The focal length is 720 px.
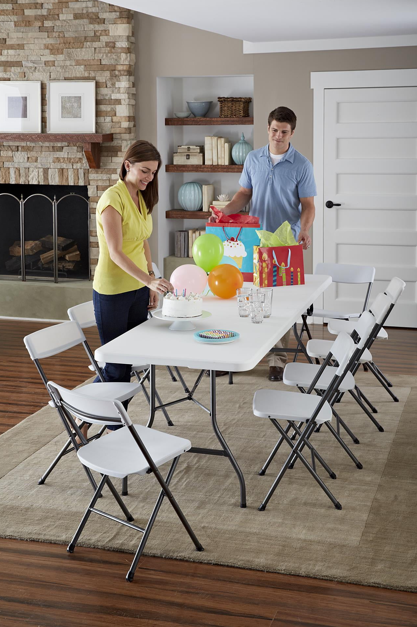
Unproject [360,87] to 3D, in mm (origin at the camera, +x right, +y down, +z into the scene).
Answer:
(1354, -2003, 6382)

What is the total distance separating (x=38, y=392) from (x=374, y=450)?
235 centimetres

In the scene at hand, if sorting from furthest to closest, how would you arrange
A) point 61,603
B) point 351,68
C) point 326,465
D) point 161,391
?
point 351,68
point 161,391
point 326,465
point 61,603

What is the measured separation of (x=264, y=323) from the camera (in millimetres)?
3370

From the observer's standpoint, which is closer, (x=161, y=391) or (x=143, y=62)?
(x=161, y=391)

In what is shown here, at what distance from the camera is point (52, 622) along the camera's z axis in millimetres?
2481

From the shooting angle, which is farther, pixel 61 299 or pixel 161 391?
pixel 61 299

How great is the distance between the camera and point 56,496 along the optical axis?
3.35m

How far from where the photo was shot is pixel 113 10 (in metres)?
6.68

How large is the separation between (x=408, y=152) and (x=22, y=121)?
12.1 ft

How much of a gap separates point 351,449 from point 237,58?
4209mm

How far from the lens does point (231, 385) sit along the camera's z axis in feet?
16.4

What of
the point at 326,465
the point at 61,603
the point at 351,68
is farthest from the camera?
the point at 351,68

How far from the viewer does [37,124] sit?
7.01 metres

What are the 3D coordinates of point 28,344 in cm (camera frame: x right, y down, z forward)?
(-81, 14, 323)

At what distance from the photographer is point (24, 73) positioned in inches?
276

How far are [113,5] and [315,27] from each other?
7.47 feet

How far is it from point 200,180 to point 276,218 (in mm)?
2647

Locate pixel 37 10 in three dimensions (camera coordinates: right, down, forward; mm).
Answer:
(-1638, -2887, 6853)

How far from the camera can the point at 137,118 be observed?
23.0ft

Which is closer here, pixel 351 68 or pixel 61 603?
pixel 61 603

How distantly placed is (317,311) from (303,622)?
2766 mm

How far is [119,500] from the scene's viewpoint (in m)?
3.02
